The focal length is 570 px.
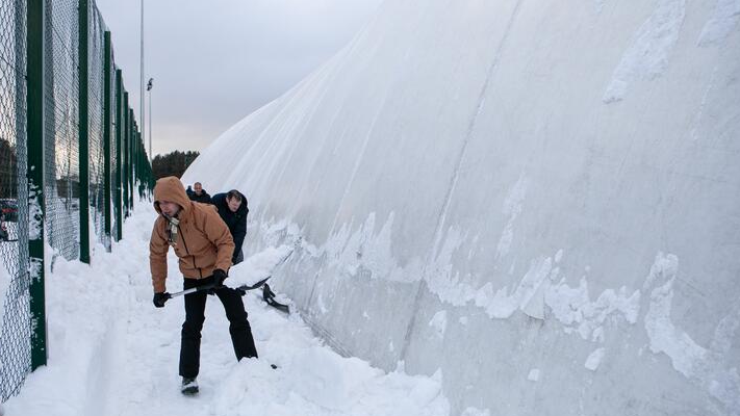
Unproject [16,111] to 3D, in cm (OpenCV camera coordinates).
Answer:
(-204, -55, 327)

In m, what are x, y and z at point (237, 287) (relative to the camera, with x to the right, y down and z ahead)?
(-1.05, 0.63, 4.50)

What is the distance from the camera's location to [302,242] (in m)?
6.74

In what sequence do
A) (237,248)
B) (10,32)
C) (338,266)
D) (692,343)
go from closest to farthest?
(692,343)
(10,32)
(338,266)
(237,248)

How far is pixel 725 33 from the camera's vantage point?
7.83 ft

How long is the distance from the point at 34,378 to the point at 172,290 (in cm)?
403

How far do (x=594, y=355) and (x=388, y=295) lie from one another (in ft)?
6.35

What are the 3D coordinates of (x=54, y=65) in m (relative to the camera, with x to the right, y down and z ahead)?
(-2.60, -1.18, 4.68)

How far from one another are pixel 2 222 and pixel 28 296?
470 mm

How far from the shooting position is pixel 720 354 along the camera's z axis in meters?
2.00

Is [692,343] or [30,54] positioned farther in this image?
[30,54]

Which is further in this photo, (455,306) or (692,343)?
(455,306)

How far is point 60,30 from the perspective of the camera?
520 centimetres

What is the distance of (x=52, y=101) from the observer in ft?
15.0

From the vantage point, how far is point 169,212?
408cm

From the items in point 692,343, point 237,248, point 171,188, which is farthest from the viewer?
point 237,248

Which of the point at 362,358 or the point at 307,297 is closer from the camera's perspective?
the point at 362,358

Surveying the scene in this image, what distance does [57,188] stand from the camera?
515 cm

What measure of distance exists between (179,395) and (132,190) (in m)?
14.2

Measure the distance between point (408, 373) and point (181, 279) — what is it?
17.3ft

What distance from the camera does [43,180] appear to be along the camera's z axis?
11.9 feet

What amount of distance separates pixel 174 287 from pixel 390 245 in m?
4.19

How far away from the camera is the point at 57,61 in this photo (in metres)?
4.96
